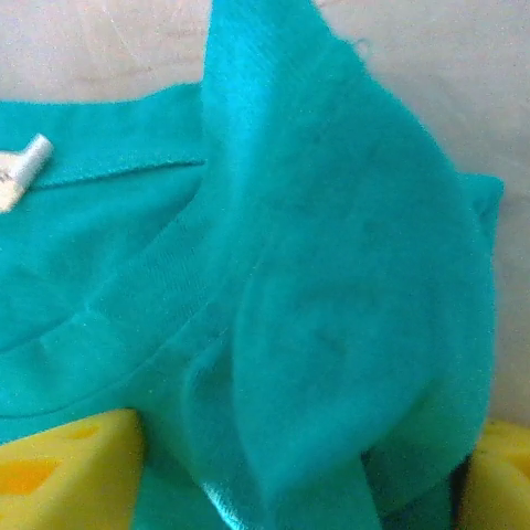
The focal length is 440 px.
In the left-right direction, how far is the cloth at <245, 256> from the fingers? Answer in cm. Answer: 0.6 to the left
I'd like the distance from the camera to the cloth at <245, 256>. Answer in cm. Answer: 7.5
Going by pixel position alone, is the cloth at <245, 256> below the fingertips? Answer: no
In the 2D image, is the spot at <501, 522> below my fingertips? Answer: yes
